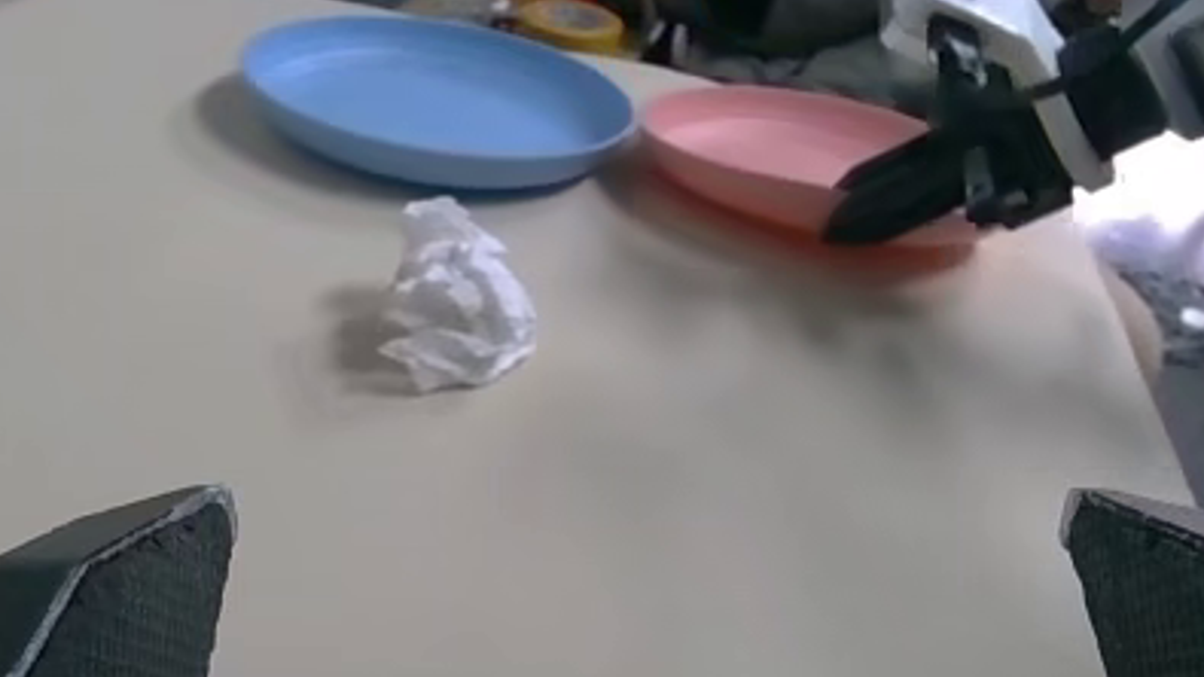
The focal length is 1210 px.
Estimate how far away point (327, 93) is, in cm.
59.1
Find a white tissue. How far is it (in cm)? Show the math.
Position in the image: (458, 303)
Endpoints: (392, 292), (532, 303)
Size in pixels = sqrt((532 - 392)^2 + (303 - 292)^2) = 140 px
True size ≈ 4.8 cm
Distance from the camera = focal length * true size / size in pixels = 1210 * 4.8 / 140 = 41.5 cm
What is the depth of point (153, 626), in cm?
8.5
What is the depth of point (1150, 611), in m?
0.089
